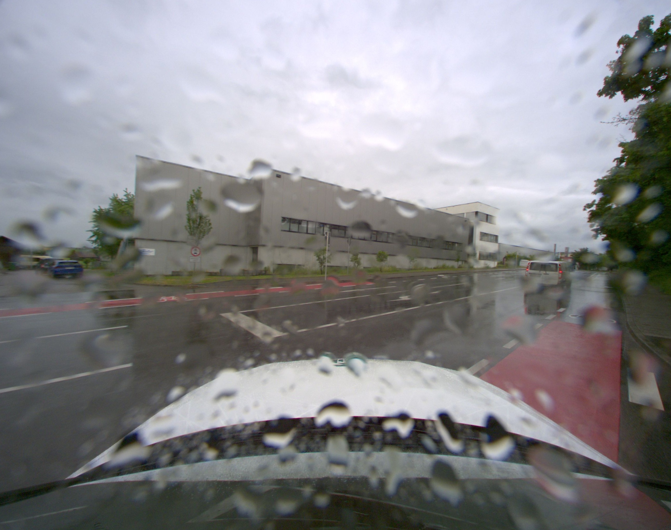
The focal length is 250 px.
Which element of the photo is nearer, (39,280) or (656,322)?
(656,322)

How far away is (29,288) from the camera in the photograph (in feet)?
44.5

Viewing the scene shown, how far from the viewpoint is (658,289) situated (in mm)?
16717

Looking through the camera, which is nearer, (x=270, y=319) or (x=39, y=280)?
(x=270, y=319)

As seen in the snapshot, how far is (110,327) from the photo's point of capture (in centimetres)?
562

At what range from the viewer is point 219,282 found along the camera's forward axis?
15.2m

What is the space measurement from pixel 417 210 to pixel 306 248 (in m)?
18.8

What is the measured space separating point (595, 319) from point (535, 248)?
88.7 meters

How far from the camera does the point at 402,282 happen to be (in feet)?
56.4

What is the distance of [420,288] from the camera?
1421cm

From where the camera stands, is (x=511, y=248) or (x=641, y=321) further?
(x=511, y=248)

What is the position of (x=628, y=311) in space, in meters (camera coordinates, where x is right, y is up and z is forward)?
(9.43, -1.55, 8.22)

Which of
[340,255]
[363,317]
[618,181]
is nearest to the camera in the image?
[363,317]

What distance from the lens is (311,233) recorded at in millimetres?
27358

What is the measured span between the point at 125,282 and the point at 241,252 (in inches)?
488

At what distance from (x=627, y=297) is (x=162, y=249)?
109 feet

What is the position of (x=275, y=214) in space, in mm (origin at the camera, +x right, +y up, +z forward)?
(-6433, 4755, 24918)

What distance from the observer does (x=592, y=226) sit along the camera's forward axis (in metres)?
21.6

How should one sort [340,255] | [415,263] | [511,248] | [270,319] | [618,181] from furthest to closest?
[511,248]
[415,263]
[340,255]
[618,181]
[270,319]

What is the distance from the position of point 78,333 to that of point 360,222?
27682 mm

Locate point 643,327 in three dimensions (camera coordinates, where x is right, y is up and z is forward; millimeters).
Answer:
(7343, -1527, 6069)

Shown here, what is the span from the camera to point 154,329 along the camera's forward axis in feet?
77.0

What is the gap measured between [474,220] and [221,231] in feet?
144
